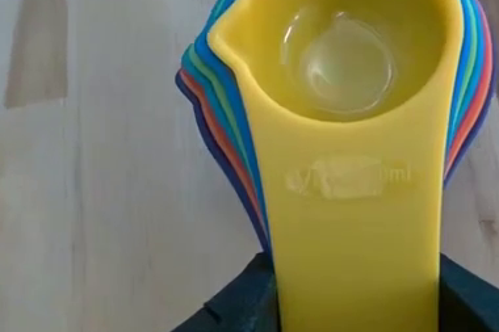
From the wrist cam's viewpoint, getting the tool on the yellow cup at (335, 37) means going up.
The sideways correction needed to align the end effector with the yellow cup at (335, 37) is 3mm to the left.
